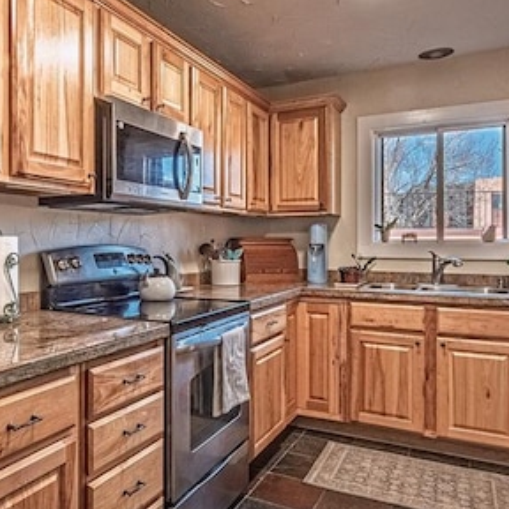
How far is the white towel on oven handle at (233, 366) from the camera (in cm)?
209.2
